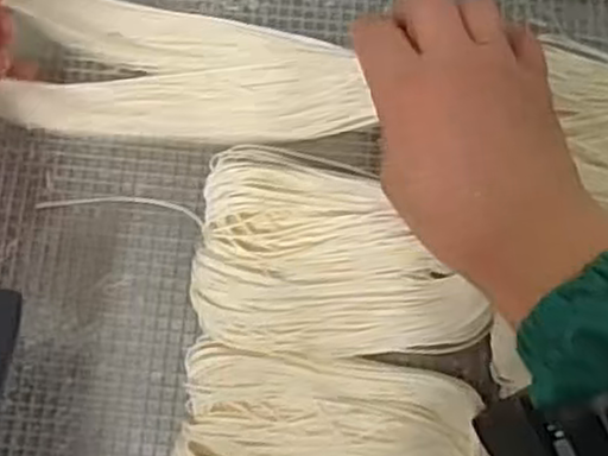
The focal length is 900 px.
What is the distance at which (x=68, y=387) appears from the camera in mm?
422

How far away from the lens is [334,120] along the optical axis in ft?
1.43

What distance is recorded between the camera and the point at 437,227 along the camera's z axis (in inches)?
14.91

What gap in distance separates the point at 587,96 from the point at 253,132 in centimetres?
16.2

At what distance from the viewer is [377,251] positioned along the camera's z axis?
1.389 ft

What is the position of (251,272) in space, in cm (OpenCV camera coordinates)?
(-2.4, 2.0, 41.6)

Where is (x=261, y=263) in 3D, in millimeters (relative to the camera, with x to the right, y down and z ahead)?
(-20, 16, 420)

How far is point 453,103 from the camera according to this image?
1.258ft

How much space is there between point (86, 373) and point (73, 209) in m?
0.08

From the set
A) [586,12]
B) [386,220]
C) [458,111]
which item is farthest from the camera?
[586,12]

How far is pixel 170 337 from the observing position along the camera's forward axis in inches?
16.96

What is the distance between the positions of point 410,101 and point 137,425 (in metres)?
0.19

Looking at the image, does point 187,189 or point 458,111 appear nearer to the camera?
point 458,111

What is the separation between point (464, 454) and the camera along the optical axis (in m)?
0.41

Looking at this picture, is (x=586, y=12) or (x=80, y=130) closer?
(x=80, y=130)

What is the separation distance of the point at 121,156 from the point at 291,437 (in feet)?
0.53

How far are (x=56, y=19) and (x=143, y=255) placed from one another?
121 mm

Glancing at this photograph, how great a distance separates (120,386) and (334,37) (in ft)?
0.67

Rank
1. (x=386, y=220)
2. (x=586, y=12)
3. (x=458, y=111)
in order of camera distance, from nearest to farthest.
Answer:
(x=458, y=111) < (x=386, y=220) < (x=586, y=12)

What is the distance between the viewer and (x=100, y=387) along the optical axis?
0.42 meters

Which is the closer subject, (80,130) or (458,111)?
(458,111)

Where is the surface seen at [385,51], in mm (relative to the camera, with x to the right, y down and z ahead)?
(37, -79, 406)

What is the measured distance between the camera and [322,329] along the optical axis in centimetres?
41.9
